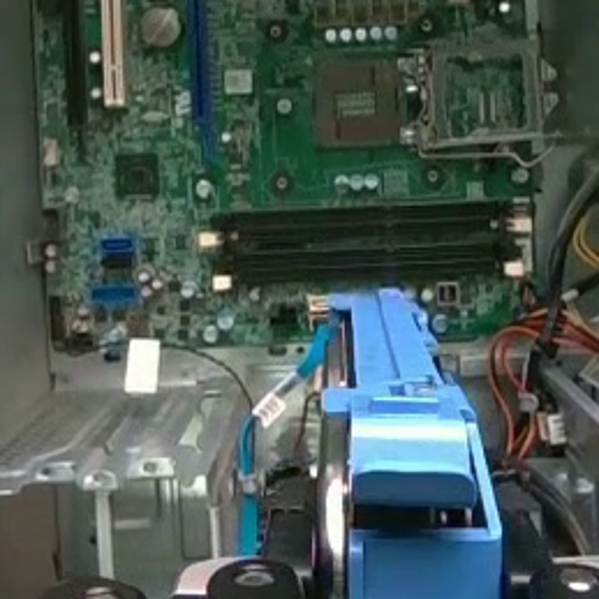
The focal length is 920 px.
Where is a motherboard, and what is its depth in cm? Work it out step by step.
Pixel: (292, 84)
Opposite edges: (40, 107), (548, 89)
Span in pixels = √((548 − 40)² + (107 − 89)²) = 508 px
Physical span ≈ 24.6 cm
Distance = focal length × physical span / span in pixels = 920 × 24.6 / 508 = 44.6 cm
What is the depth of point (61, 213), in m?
0.445
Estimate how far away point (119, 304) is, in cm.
45.0
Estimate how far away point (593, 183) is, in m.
0.438
